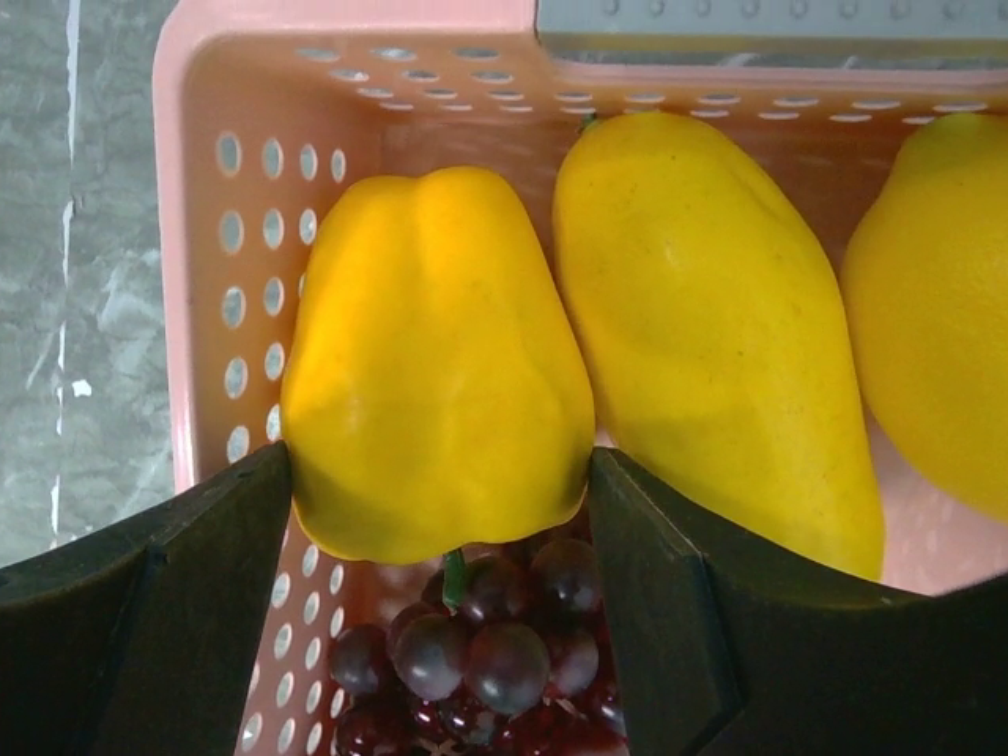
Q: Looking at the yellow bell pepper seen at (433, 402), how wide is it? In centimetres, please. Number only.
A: 6.3
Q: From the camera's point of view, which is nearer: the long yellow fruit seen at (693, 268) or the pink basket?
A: long yellow fruit
